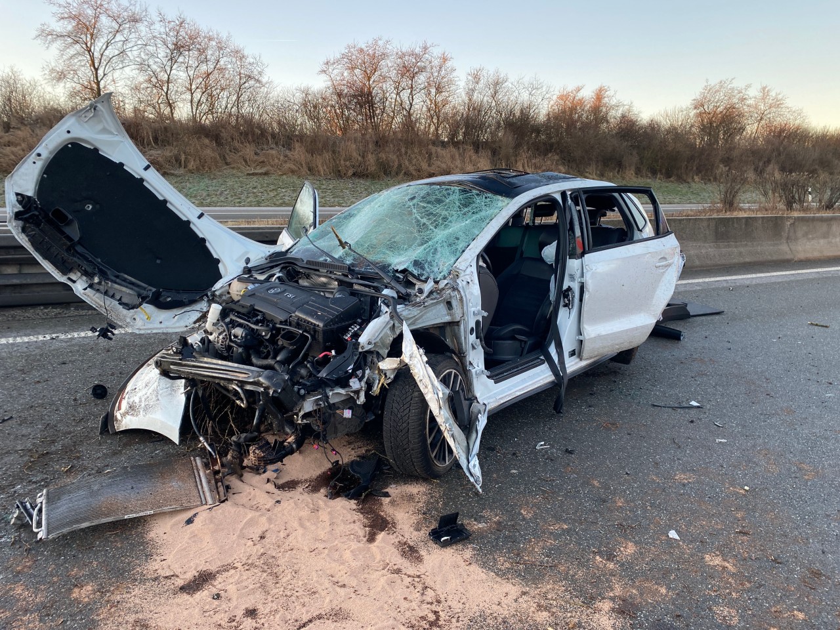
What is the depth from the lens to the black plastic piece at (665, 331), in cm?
591.8
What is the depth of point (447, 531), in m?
2.682
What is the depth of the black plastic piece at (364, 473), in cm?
306.8
